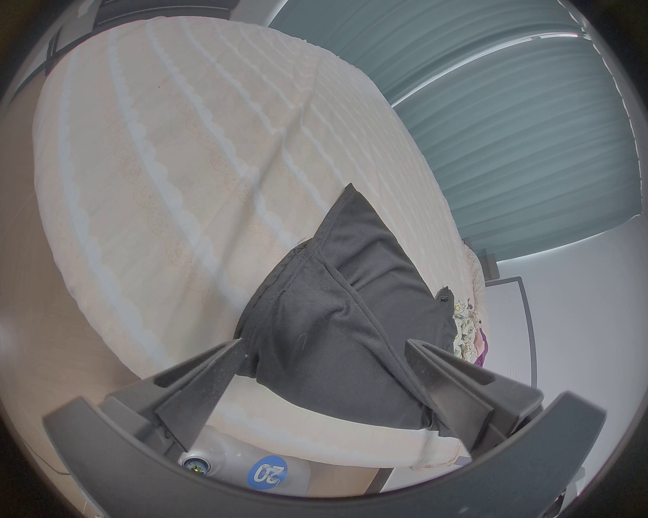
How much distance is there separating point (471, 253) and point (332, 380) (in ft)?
5.243

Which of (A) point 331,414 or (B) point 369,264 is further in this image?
(B) point 369,264

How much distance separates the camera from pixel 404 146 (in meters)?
0.649

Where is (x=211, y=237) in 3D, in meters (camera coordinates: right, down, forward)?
(-0.089, -0.018, 0.125)

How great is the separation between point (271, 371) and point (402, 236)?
1.166ft

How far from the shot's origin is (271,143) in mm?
179

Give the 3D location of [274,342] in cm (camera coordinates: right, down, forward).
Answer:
(-4.0, 6.9, 13.6)

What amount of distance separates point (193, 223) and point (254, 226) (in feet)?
0.178

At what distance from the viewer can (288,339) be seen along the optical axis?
5.70 inches

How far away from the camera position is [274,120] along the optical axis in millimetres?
201

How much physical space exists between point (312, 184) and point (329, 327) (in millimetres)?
176

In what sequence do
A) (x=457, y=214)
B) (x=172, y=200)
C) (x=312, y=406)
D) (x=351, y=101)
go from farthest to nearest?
(x=457, y=214)
(x=351, y=101)
(x=312, y=406)
(x=172, y=200)

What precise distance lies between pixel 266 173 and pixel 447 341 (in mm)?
608

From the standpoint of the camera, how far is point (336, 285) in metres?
0.198

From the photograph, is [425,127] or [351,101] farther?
[425,127]

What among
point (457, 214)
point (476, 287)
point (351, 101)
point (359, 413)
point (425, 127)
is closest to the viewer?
point (359, 413)

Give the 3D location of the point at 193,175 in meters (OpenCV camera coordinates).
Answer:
(-0.116, -0.075, 0.126)

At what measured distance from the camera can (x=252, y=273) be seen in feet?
0.484

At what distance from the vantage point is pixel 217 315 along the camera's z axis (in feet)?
0.396

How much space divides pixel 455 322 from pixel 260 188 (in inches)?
27.41

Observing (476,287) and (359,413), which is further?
(476,287)

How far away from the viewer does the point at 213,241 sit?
126 millimetres

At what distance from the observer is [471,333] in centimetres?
53.9
